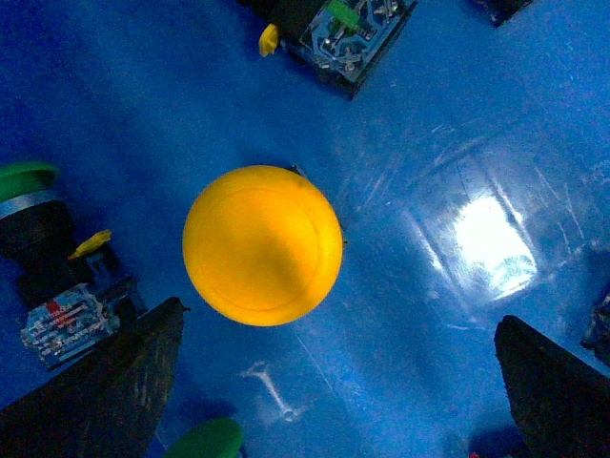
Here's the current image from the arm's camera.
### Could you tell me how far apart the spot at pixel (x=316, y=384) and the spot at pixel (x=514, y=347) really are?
Approximately 0.085 m.

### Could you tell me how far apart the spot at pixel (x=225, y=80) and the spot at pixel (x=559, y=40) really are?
Approximately 0.125 m.

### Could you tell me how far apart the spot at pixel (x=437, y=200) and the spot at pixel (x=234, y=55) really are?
Approximately 0.096 m.

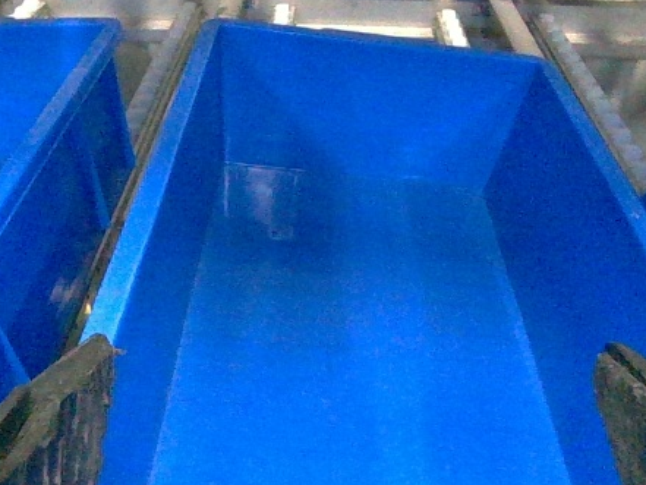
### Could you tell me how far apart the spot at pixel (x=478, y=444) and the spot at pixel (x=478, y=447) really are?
Approximately 0.003 m.

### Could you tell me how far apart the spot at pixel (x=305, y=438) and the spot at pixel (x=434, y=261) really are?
Approximately 0.243 m.

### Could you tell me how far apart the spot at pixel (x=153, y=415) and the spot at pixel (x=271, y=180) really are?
Approximately 0.330 m.

